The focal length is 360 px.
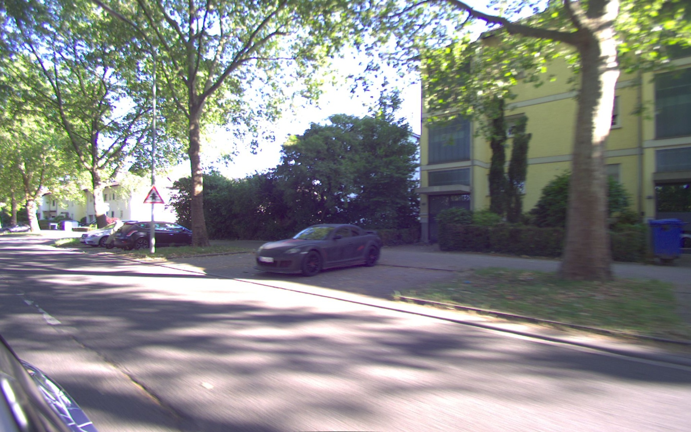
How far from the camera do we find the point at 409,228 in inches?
771

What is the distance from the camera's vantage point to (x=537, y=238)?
482 inches

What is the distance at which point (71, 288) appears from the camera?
799 centimetres

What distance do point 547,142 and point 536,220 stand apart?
4207 mm

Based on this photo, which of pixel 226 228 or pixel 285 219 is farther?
pixel 226 228

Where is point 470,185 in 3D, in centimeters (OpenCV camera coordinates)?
(636, -138, 1744)

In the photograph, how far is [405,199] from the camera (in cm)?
1961

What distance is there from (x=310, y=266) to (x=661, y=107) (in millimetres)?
9524

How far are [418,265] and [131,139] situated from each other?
79.5 ft

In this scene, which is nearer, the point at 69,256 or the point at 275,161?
the point at 69,256

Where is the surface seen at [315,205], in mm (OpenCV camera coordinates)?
(-1372, -481, 19700)

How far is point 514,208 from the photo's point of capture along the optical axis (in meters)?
14.6

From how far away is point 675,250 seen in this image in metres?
10.2

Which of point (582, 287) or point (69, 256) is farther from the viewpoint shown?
point (69, 256)

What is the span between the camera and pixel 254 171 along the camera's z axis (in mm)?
23164

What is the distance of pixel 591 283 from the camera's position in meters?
6.72

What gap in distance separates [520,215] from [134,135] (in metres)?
25.2

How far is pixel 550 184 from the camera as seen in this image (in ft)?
47.3

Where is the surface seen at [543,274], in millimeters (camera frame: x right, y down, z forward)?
(4700, 1349, 8275)

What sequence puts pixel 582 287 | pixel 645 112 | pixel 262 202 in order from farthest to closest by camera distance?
pixel 262 202 > pixel 645 112 > pixel 582 287

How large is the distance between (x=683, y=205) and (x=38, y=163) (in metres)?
50.0

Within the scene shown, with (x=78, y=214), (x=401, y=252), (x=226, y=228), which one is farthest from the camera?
(x=78, y=214)

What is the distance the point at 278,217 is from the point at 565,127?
1589 cm
